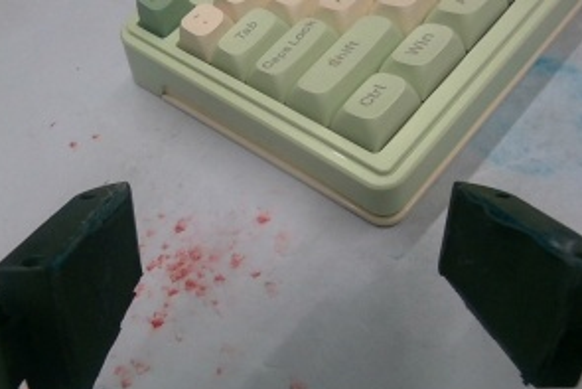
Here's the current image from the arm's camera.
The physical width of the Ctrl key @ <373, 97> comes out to 1.6 cm.
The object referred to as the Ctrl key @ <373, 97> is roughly 2.3 cm long.
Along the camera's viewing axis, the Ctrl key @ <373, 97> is 12.5 cm out.
